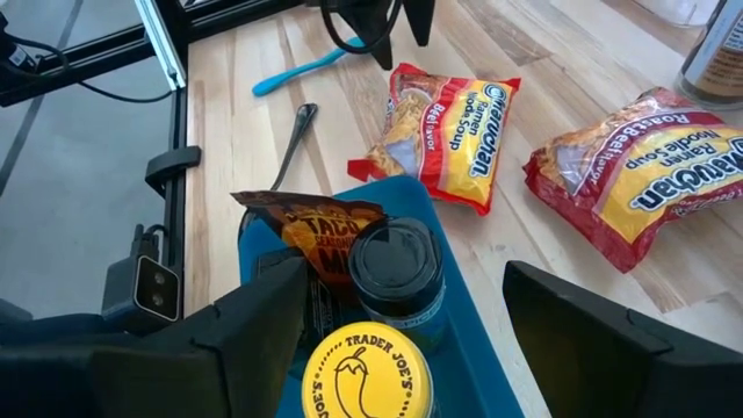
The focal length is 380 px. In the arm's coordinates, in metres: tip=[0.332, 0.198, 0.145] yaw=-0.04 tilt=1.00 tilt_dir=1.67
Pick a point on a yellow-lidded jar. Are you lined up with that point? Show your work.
Yellow-lidded jar: at (366, 372)
Spot straight below the gripper: (442, 384)
Offset right in the image ≈ -0.022 m
Offset up in the image ≈ -0.015 m, ignoring height (the point only appears above the landing spot because of the viewpoint)
Image right, in the arm's axes = (cos(yaw), sin(yaw)) = (cos(-0.04), sin(-0.04)) = (0.999, -0.040)
Image up, in the arm's axes = (-sin(yaw), cos(yaw)) = (0.040, 0.999)
Move = offset right × image right + offset up × image up = -0.022 × (0.999, -0.040) + (-0.015) × (0.040, 0.999) = (-0.023, -0.014) m
Target = tip + move = (0.332, 0.198) + (-0.023, -0.014) = (0.309, 0.184) m
Distance to move = √((-0.023)² + (-0.014)²) = 0.027 m
Lined up (within 0.02 m)? 0.027 ≥ 0.02, so no
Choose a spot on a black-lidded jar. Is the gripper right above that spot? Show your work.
Black-lidded jar: at (398, 273)
Spot straight below the gripper: (442, 384)
Offset right in the image ≈ -0.010 m
Offset up in the image ≈ 0.027 m
Image right, in the arm's axes = (cos(yaw), sin(yaw)) = (cos(-0.04), sin(-0.04)) = (0.999, -0.040)
Image up, in the arm's axes = (-sin(yaw), cos(yaw)) = (0.040, 0.999)
Move = offset right × image right + offset up × image up = -0.010 × (0.999, -0.040) + 0.027 × (0.040, 0.999) = (-0.009, 0.027) m
Target = tip + move = (0.332, 0.198) + (-0.009, 0.027) = (0.323, 0.225) m
Distance to move = √((-0.009)² + 0.027²) = 0.028 m
Lined up (within 0.02 m)? 0.028 ≥ 0.02, so no
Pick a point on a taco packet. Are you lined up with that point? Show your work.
Taco packet: at (308, 226)
Spot straight below the gripper: (442, 384)
Offset right in the image ≈ -0.061 m
Offset up in the image ≈ 0.067 m
Image right, in the arm's axes = (cos(yaw), sin(yaw)) = (cos(-0.04), sin(-0.04)) = (0.999, -0.040)
Image up, in the arm's axes = (-sin(yaw), cos(yaw)) = (0.040, 0.999)
Move = offset right × image right + offset up × image up = -0.061 × (0.999, -0.040) + 0.067 × (0.040, 0.999) = (-0.058, 0.069) m
Target = tip + move = (0.332, 0.198) + (-0.058, 0.069) = (0.274, 0.267) m
Distance to move = √((-0.058)² + 0.069²) = 0.090 m
Lined up (within 0.02 m)? 0.090 ≥ 0.02, so no
